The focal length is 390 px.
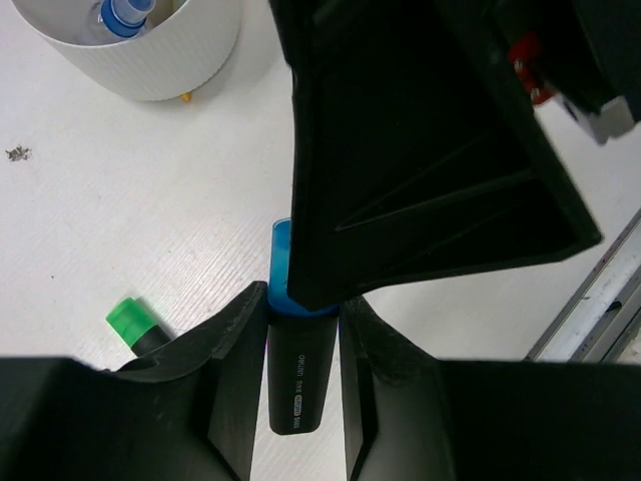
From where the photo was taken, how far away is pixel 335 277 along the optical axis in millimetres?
109

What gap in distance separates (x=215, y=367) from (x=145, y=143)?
1.040ft

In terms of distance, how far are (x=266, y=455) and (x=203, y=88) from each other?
308 mm

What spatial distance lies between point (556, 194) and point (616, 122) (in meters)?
0.019

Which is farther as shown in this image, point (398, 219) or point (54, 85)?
point (54, 85)

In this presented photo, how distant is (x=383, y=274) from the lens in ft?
0.352

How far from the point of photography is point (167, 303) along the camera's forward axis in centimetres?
31.8

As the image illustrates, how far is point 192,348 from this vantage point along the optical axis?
8.4 cm

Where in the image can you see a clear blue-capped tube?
(125,12)

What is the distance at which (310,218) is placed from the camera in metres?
0.094

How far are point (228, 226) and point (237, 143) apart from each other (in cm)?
7.2

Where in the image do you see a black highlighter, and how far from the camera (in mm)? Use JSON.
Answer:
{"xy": [298, 386], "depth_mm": 158}

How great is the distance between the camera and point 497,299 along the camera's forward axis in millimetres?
301

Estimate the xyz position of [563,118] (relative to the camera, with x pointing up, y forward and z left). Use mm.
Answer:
(104, 316, -201)

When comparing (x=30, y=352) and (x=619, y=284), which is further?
(x=30, y=352)

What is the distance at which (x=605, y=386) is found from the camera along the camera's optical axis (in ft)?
0.107

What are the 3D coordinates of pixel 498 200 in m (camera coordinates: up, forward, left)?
(0.010, 0.086, -0.040)

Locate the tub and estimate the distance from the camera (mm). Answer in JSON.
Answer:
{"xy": [150, 60], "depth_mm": 269}

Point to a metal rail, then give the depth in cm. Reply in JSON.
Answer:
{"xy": [601, 311], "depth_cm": 29.7}

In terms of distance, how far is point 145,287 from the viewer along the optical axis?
1.054 feet

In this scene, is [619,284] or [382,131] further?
[619,284]
